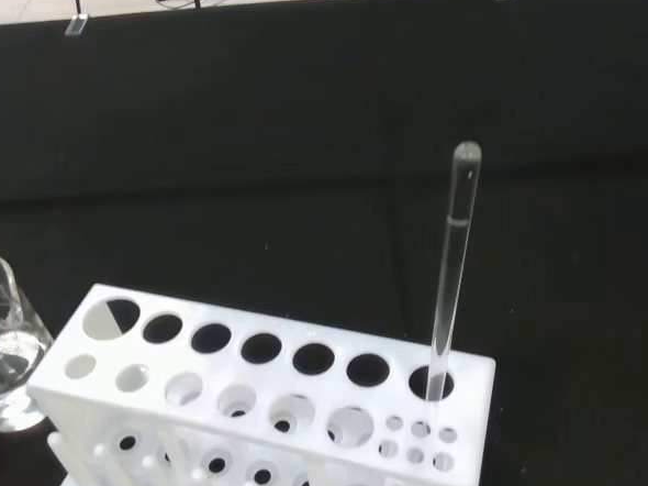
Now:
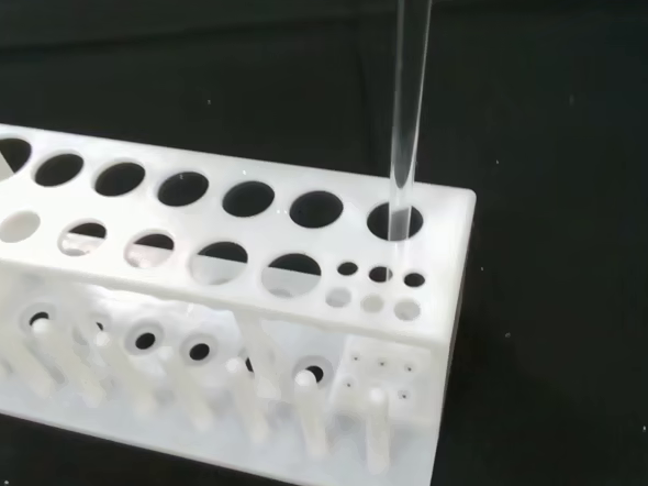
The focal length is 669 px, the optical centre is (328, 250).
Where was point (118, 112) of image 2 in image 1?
[190, 256]
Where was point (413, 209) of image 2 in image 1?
[447, 374]
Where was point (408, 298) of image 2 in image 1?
[443, 452]
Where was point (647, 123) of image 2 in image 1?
[641, 280]
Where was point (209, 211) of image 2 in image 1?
[283, 369]
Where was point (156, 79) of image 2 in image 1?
[222, 227]
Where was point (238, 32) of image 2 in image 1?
[291, 185]
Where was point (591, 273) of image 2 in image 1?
[595, 415]
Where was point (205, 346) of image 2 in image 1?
[267, 472]
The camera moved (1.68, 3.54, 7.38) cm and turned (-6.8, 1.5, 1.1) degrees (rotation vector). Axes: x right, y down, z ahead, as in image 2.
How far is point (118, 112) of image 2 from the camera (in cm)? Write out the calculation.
Match in image 1: (190, 256)
Lens distortion: small
Without the rotation = (190, 256) rotated by (6.8, -1.5, -1.1) degrees = (170, 179)
Disparity in y = 179 − 112 = 67 px
Pixels from centre = 179 − 250 = -71 px
Depth = (focal length × move down − pixels from centre × move ahead) / disparity = (669 × 3.54 − (-71) × 7.38) / 67 = (2368.26 − (-523.98)) / 67 = 2892.24 / 67 = 43.2 cm
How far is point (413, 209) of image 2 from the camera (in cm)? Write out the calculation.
Match in image 1: (447, 374)
Lens distortion: small
Without the rotation = (447, 374) rotated by (6.8, -1.5, -1.1) degrees = (429, 291)
Disparity in y = 291 − 209 = 82 px
Pixels from centre = 291 − 250 = 41 px
Depth = (focal length × move down − pixels from centre × move ahead) / disparity = (669 × 3.54 − 41 × 7.38) / 82 = (2368.26 − 302.58) / 82 = 2065.68 / 82 = 25.2 cm
